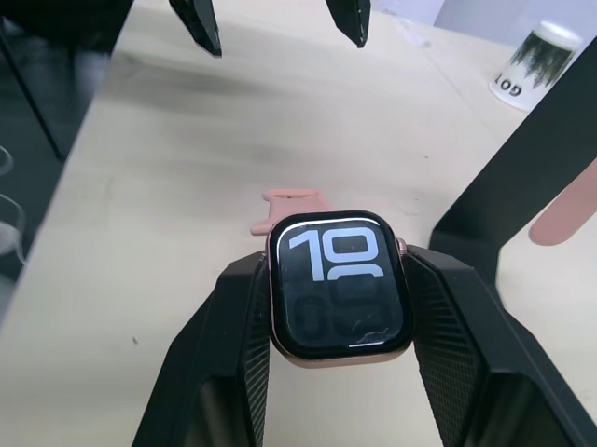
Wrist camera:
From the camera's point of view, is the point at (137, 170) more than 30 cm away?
no

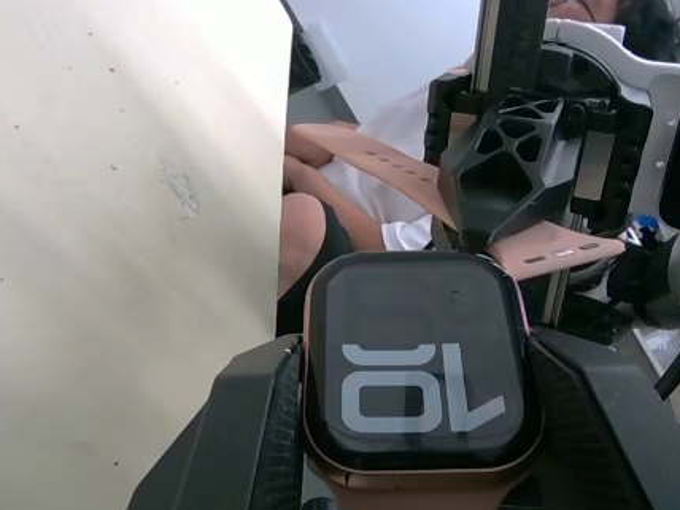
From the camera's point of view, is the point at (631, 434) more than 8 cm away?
no

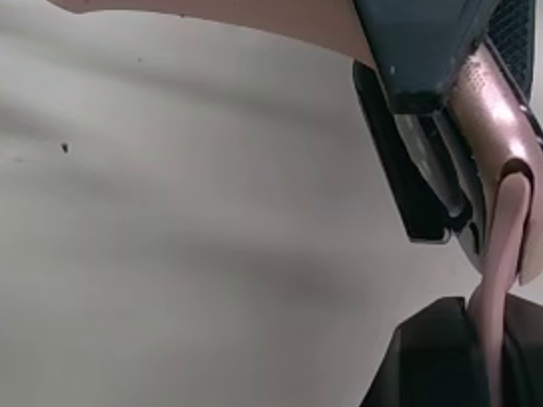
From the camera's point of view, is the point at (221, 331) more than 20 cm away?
no

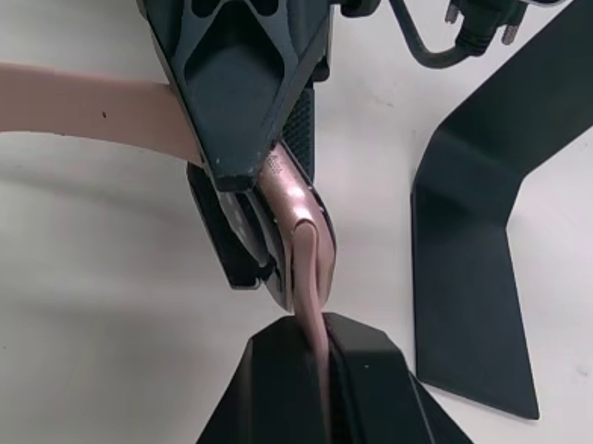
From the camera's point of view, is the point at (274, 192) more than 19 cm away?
no

